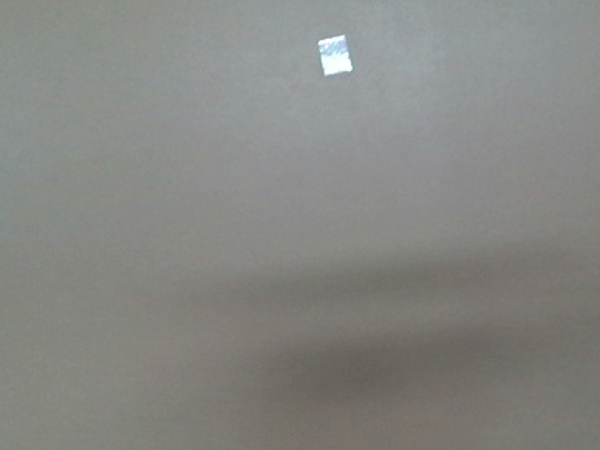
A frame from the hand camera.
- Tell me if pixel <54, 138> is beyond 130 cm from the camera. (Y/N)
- N.
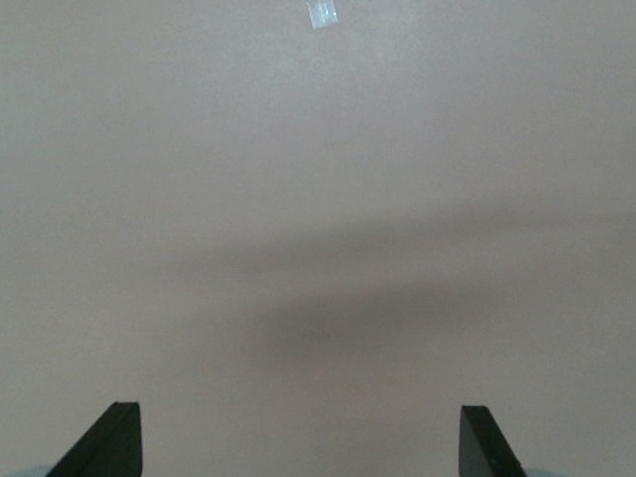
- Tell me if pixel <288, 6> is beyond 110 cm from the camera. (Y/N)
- N.
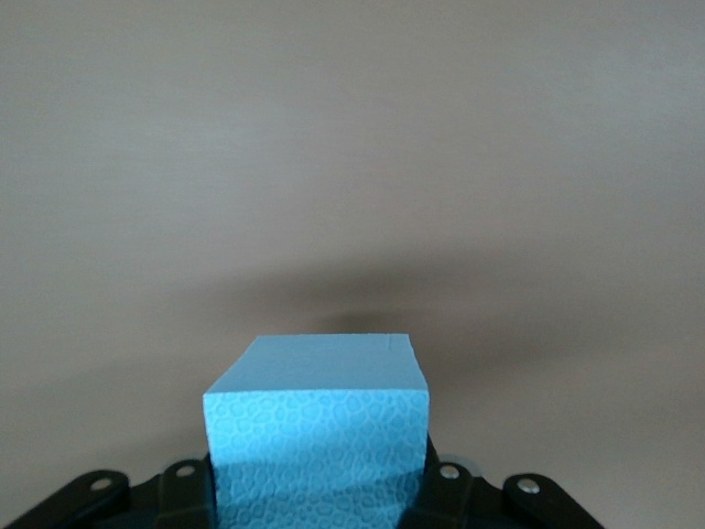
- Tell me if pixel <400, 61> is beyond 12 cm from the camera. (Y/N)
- Y.
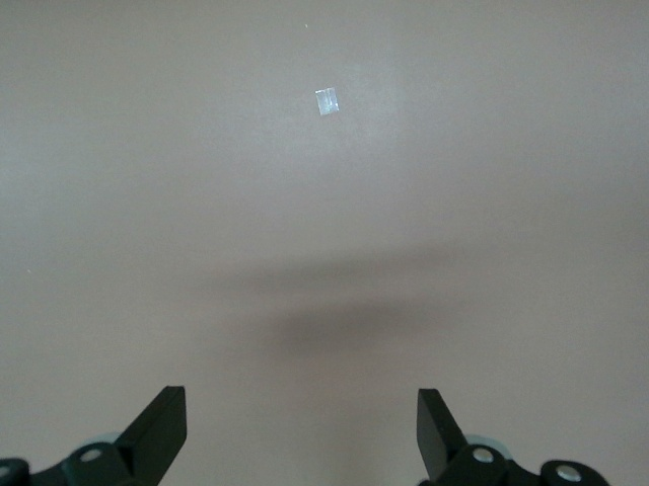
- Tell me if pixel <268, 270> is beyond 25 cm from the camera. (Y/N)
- Y.
